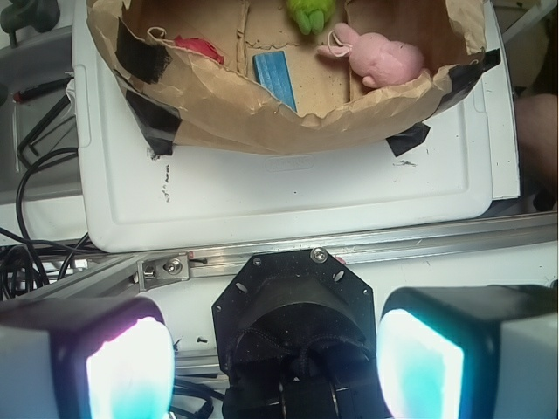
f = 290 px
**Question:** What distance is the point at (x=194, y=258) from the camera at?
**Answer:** Looks like 10.8 inches.

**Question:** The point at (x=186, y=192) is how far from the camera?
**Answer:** Somewhere near 10.7 inches.

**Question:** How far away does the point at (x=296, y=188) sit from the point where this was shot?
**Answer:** About 10.7 inches.

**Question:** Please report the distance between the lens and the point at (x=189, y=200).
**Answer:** Maybe 10.7 inches.

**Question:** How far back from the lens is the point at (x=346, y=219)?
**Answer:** It's about 10.6 inches away.

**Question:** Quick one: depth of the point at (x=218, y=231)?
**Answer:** It's about 10.7 inches away.

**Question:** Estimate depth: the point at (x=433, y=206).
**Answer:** Approximately 10.6 inches.

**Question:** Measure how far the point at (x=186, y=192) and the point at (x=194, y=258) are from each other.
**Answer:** About 2.5 inches, straight-line.

